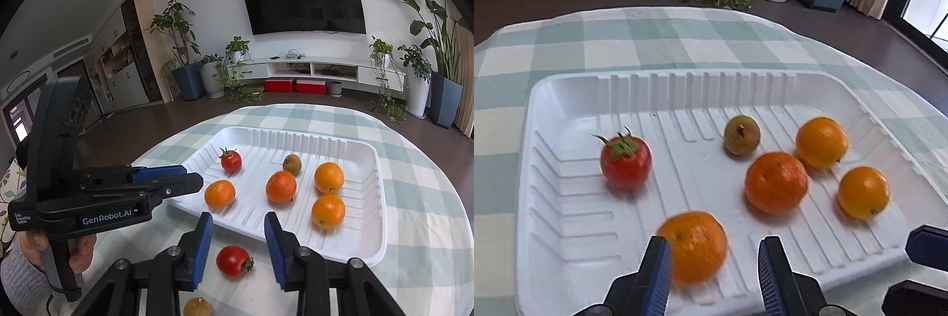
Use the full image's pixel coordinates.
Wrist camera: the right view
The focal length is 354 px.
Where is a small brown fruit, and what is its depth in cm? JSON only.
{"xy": [741, 136], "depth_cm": 24.8}
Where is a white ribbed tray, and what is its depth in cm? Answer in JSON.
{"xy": [565, 90], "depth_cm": 24.9}
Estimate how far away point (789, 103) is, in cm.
32.5
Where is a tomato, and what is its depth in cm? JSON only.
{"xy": [626, 163], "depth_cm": 19.9}
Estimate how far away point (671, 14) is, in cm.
43.2
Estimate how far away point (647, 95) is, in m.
0.275
